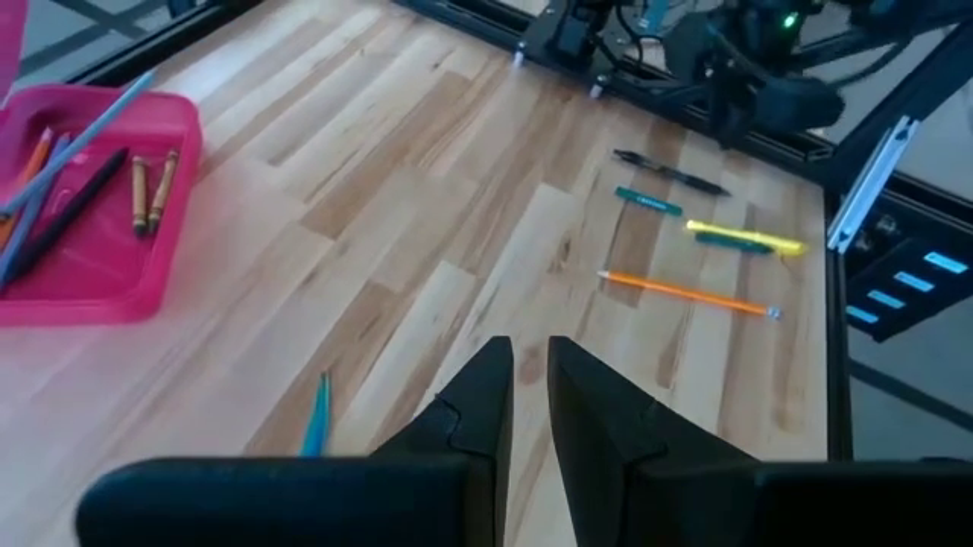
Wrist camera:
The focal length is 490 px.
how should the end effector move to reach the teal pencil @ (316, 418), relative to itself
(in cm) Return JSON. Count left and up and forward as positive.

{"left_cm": 13.0, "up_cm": -15.2, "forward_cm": 18.9}

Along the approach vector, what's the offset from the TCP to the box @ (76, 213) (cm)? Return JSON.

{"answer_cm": 28.2}

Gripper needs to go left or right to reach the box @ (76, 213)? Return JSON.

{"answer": "left"}

